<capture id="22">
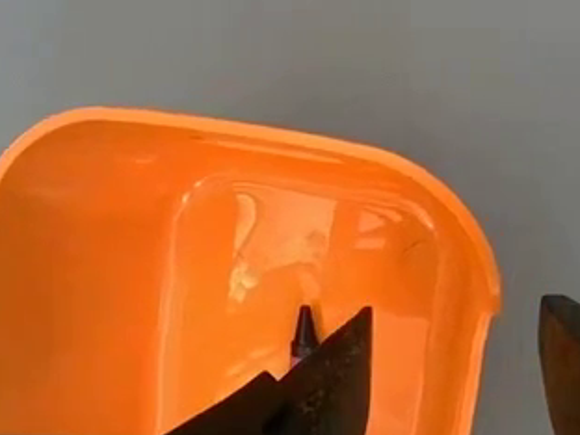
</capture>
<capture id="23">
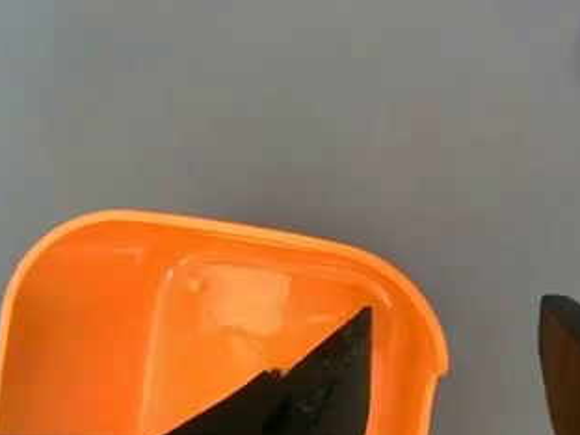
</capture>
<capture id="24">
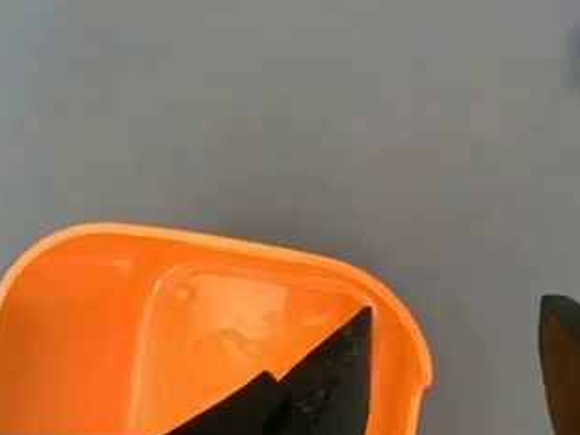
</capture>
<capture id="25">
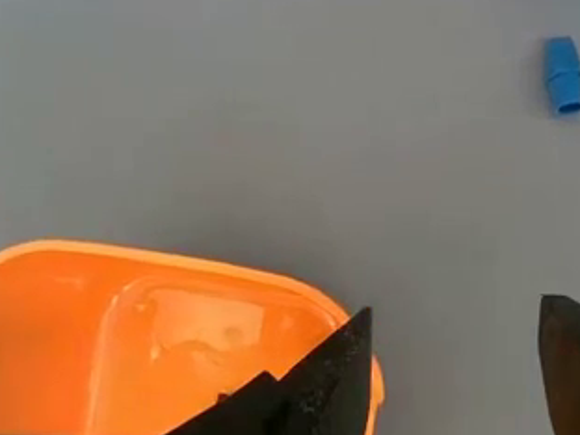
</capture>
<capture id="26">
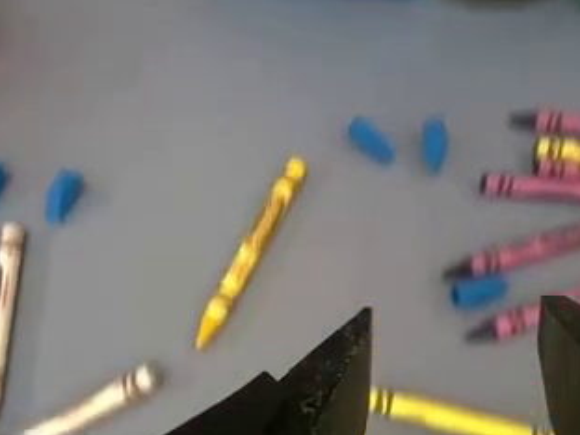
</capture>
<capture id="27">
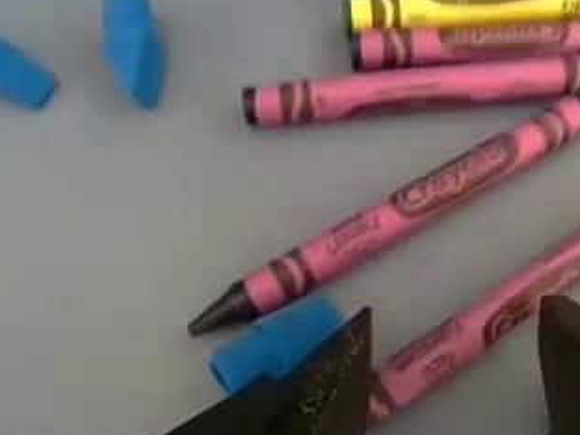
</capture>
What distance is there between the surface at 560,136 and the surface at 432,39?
35 mm

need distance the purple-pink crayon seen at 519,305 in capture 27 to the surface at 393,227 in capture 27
28 mm

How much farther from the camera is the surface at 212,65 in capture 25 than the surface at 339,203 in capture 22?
37 mm

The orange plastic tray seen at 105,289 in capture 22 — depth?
164 mm

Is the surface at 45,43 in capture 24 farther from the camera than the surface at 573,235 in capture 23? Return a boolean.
true

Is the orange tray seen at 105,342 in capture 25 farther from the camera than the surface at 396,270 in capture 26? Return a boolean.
false

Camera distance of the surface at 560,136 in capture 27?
120 mm

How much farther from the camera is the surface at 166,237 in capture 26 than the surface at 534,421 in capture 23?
103 mm

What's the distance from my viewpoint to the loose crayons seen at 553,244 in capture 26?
241 mm

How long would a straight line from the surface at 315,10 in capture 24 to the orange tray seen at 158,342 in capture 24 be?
118 mm

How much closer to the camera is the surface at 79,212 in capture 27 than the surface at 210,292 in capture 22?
50 mm

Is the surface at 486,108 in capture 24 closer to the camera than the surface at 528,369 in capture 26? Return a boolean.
true

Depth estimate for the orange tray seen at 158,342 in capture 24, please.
202 mm

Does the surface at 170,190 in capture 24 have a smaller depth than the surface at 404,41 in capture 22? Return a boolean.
false

